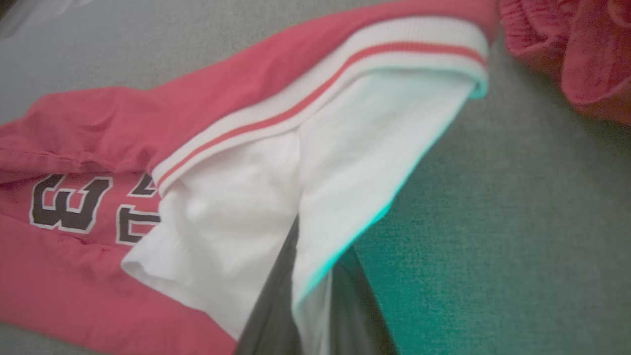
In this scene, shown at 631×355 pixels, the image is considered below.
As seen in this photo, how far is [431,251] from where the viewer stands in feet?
0.387

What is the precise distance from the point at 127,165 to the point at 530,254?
0.224 meters

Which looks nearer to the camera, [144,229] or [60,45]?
[144,229]

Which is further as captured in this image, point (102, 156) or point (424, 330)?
point (102, 156)

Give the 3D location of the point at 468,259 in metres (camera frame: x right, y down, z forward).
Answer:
(0.073, 0.039, 0.113)

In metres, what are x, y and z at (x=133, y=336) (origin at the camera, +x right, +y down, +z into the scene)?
(-0.097, 0.084, 0.121)

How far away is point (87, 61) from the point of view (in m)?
0.238

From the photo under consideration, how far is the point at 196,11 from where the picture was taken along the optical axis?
0.234 m

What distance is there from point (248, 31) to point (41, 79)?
238mm

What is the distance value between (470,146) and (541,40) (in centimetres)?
6.3

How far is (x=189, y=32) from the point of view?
0.219 metres

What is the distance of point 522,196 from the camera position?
0.388ft

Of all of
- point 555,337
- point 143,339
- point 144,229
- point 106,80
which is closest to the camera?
point 555,337

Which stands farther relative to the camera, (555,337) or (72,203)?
(72,203)

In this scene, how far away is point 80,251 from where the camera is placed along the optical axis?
0.147 metres

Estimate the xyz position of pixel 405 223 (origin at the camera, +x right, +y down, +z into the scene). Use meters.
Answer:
(0.046, 0.024, 0.125)

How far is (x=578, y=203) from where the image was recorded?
11.2 centimetres

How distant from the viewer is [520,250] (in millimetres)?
110

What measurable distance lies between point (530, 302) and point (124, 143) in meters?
0.234

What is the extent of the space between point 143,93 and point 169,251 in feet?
0.374

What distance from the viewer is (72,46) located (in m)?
0.267

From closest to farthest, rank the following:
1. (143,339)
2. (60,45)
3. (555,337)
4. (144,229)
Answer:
(555,337)
(143,339)
(144,229)
(60,45)

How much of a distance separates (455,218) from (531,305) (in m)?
0.048
